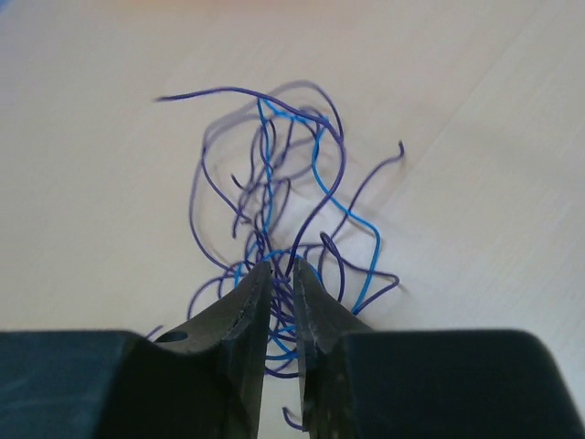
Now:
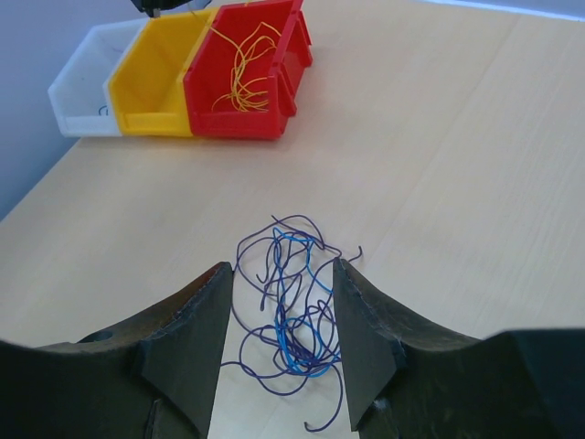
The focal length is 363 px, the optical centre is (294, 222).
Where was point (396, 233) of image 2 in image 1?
[470, 121]
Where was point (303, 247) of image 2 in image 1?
[311, 134]
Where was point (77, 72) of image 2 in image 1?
out of view
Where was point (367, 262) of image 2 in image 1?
[412, 167]
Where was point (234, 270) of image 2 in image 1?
[201, 165]
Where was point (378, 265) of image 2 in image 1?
[432, 174]
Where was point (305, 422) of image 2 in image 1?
[285, 408]
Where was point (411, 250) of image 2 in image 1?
[495, 151]
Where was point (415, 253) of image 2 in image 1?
[501, 158]
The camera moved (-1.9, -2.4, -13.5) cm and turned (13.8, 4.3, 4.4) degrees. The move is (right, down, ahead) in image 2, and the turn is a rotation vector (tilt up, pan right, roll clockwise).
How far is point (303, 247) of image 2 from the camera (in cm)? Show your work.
In image 1: (311, 134)
Lens distortion: small
Corrected for the turn = (311, 134) rotated by (-13.8, -4.3, -4.4) degrees = (280, 223)
Disparity in y = 223 - 247 = -24 px
Pixels from centre = 223 - 222 = 1 px
Depth = (focal length × move down - pixels from centre × move ahead) / disparity = (363 × (-2.4) - 1 × (-13.5)) / (-24) = (-871.2 - (-13.5)) / (-24) = -857.7 / (-24) = 35.7 cm
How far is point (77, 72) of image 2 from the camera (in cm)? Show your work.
In image 1: out of view, so can't triangulate
Estimated depth ≈ 54.3 cm
